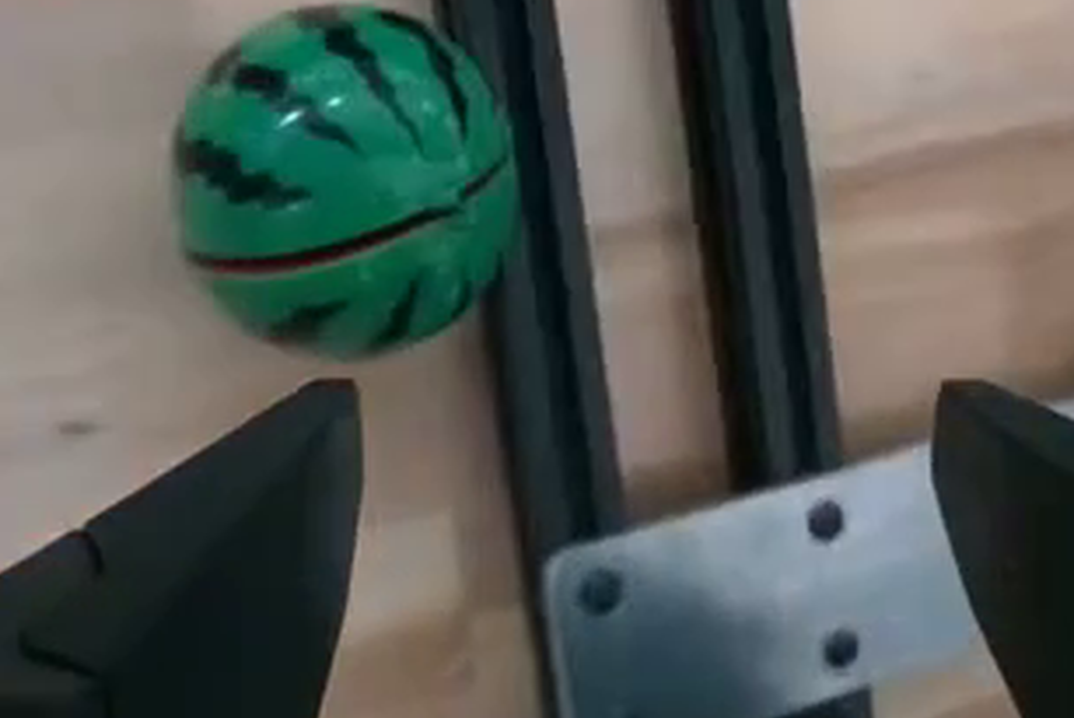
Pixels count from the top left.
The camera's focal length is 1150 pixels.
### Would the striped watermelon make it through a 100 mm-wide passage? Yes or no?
yes

